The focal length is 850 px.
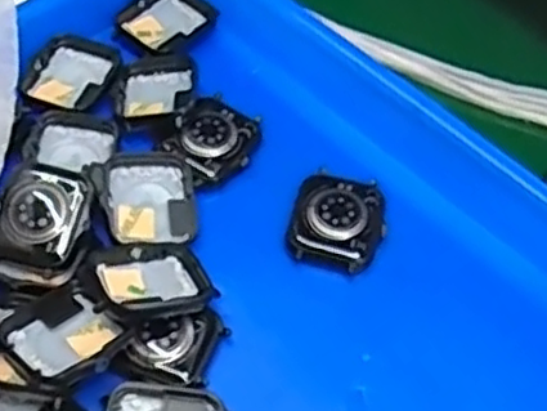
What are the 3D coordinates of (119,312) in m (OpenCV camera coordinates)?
(-0.056, 0.039, 0.304)

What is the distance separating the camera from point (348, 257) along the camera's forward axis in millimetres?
347

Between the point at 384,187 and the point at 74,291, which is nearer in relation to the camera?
the point at 74,291

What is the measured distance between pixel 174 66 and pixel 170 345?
143mm

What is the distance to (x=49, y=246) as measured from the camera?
331mm

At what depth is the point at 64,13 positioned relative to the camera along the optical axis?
40.3 centimetres

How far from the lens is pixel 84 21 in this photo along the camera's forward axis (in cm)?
40.8

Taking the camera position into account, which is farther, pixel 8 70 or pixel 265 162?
pixel 265 162

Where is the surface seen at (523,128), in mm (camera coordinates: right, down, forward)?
(119, -36, 412)

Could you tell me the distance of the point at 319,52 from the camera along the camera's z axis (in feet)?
1.300

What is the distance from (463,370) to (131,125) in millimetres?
174

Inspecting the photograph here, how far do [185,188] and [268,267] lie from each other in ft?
0.163

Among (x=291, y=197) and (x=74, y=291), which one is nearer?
(x=74, y=291)

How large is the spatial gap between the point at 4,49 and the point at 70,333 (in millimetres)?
119

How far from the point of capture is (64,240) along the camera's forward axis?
0.333m

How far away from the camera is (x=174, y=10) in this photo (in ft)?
1.398

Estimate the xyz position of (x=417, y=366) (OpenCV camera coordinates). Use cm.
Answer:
(5.7, 6.4, 33.5)

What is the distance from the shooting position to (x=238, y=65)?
0.403 m

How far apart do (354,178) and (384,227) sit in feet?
0.085

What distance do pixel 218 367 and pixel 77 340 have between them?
2.13 inches

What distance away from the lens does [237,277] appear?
0.343 m
